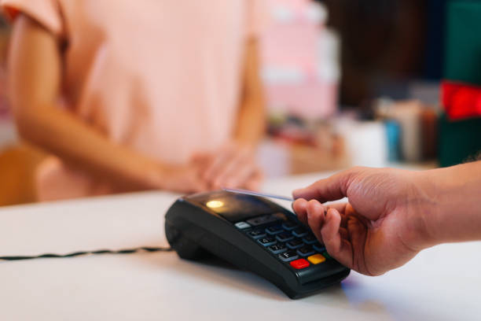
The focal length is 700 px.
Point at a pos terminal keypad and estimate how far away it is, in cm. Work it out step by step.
Pixel: (285, 240)
Edge pixels: (237, 222), (332, 259)
Apparent size = sqrt((332 - 237)^2 + (259 - 222)^2) = 102 px
Physical size: about 8.3 cm
Depth = focal length * physical size / apparent size = 700 * 8.3 / 102 = 57.0 cm
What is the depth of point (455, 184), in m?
0.520
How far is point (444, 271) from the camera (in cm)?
59.7
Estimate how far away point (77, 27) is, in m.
0.897
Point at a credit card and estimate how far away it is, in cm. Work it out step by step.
Pixel: (258, 193)
Edge pixels: (222, 188), (293, 199)
Apparent size = sqrt((293 - 222)^2 + (199 - 188)^2) = 72 px
Physical size: about 6.1 cm
Depth = focal length * physical size / apparent size = 700 * 6.1 / 72 = 59.3 cm
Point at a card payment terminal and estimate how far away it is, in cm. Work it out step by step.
Pixel: (253, 240)
Edge pixels: (170, 208), (346, 276)
Apparent size = sqrt((346 - 170)^2 + (276 - 208)^2) = 189 px
Physical size: about 15.6 cm
Depth = focal length * physical size / apparent size = 700 * 15.6 / 189 = 57.8 cm
